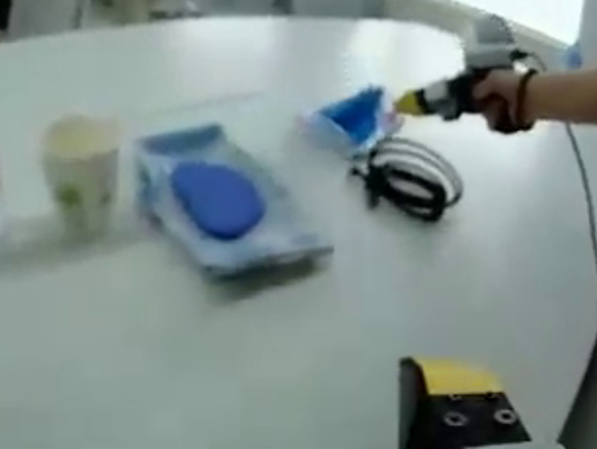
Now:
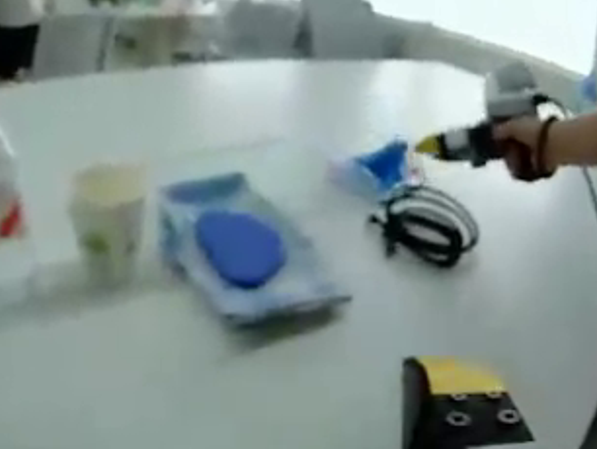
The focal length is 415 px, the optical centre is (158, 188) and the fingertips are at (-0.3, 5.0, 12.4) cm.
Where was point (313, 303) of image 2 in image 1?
[293, 255]
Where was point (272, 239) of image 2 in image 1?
[249, 189]
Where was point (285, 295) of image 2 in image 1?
[265, 247]
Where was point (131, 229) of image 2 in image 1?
[106, 180]
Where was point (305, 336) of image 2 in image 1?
[286, 288]
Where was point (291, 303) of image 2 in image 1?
[272, 255]
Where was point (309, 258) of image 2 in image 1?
[288, 209]
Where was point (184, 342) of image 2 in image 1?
[163, 295]
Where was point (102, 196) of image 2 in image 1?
[74, 147]
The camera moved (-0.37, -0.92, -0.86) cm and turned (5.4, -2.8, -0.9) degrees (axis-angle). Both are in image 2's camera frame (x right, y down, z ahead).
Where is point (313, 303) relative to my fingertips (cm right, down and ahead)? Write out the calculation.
Match in image 1: (293, 255)
Lens distortion: too large to triangulate
Estimated depth ~ 28.4 cm
Right of the camera ~ 11.4 cm
Down from the camera ~ 8.5 cm
From the fingertips = (right, down, depth) - fingertips = (11.4, 8.5, 28.4) - (-0.3, 5.0, 12.4) = (11.7, 3.5, 16.0) cm
Between the fingers? no
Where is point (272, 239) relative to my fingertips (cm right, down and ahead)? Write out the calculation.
Match in image 1: (249, 189)
Lens distortion: small
Corrected for the turn = (249, 189) rotated by (-5.4, 2.8, 0.9) degrees = (271, 230)
Disparity in y = 230 - 239 = -9 px, too small to triangulate
Estimated depth ~ 37.1 cm
Right of the camera ~ 10.5 cm
Down from the camera ~ 4.7 cm
From the fingertips = (right, down, depth) - fingertips = (10.5, 4.7, 37.1) - (-0.3, 5.0, 12.4) = (10.8, -0.3, 24.7) cm
Between the fingers? no
